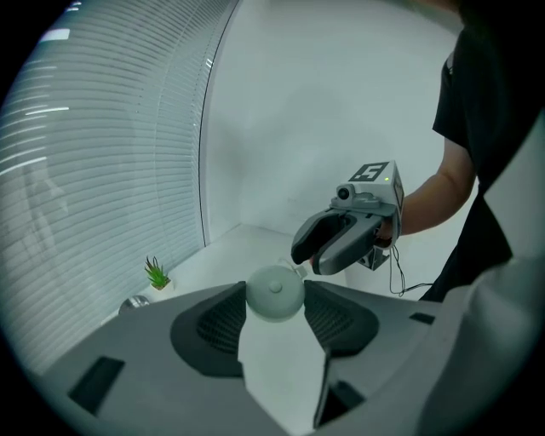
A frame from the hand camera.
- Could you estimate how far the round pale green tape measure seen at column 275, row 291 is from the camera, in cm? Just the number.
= 9.5
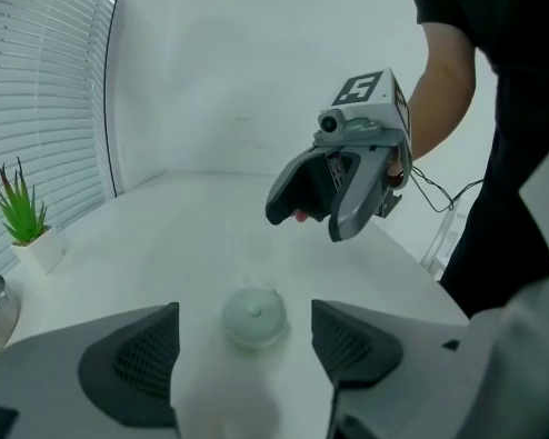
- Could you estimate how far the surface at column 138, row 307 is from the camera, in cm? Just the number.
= 11.4
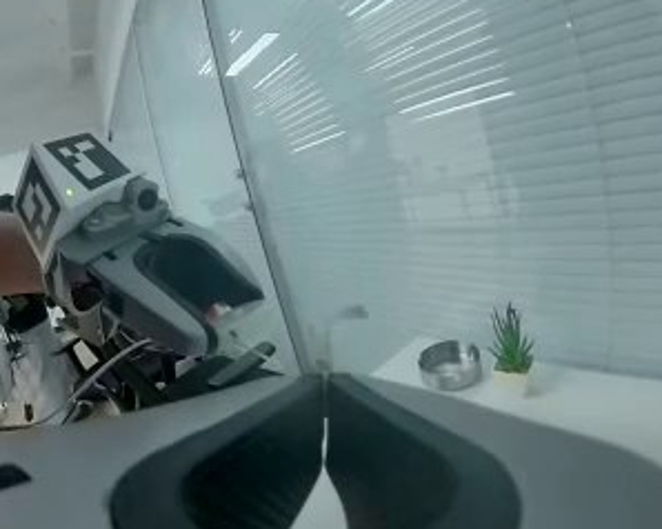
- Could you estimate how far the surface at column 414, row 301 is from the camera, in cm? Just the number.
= 67.0
